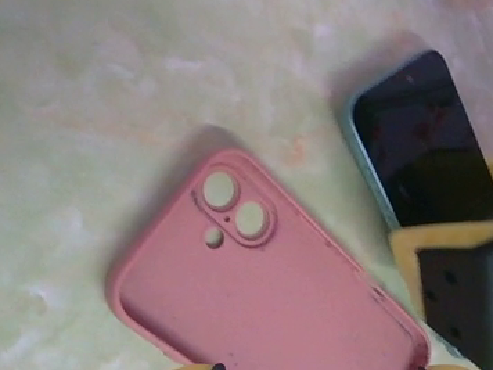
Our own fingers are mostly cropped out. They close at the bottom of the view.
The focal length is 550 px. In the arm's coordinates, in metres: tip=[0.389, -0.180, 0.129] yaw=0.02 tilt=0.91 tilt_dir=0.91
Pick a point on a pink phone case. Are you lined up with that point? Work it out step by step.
Pink phone case: at (267, 306)
Going straight down, the gripper lands at: (114, 314)
Offset right in the picture: about 0.061 m
Offset up in the picture: about 0.001 m
Picture right, in the arm's axes = (cos(yaw), sin(yaw)) = (cos(0.02), sin(0.02)) = (1.000, 0.020)
Picture up, in the arm's axes = (-sin(yaw), cos(yaw)) = (-0.020, 1.000)
Move = offset right * picture right + offset up * picture up = 0.061 * (1.000, 0.020) + 0.001 * (-0.020, 1.000) = (0.061, 0.002) m
Goal = tip + move = (0.389, -0.180) + (0.061, 0.002) = (0.450, -0.178) m
Distance to move = sqrt(0.061^2 + 0.002^2) = 0.061 m
Lined up (within 0.02 m)? 0.061 >= 0.02, so no
